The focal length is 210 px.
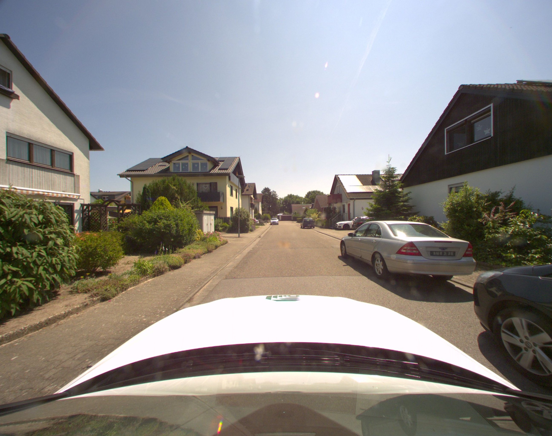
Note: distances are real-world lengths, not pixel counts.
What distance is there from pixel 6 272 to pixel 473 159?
1408cm

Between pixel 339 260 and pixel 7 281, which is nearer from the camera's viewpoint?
pixel 7 281

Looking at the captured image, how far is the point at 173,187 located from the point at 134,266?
11531 mm

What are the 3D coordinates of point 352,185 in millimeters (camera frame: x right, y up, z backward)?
(9319, 3940, -26537)

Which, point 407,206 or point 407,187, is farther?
point 407,187

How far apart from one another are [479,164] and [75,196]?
19.4m

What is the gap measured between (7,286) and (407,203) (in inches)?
660

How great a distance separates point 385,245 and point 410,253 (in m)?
0.59

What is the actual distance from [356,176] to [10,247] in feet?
99.0

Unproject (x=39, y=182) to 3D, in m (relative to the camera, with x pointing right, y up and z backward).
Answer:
(-11.01, 1.56, -9.44)

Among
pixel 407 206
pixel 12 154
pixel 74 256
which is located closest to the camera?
pixel 74 256

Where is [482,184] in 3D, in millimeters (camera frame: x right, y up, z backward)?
(8627, 1367, -8803)

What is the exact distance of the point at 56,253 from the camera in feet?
11.4

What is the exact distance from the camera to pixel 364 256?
5.94m

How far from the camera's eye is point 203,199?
22.7m

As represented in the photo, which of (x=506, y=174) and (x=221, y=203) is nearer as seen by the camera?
(x=506, y=174)

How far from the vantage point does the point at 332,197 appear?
28.3 meters

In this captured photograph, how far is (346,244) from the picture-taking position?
24.2 ft

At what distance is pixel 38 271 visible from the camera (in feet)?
10.7

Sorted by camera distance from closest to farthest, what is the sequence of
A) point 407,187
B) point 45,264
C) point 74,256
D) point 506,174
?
point 45,264, point 74,256, point 506,174, point 407,187

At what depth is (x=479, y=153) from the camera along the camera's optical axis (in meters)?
8.79

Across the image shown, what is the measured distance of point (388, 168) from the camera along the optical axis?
13.5 meters

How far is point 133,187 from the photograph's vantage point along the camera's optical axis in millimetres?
24224
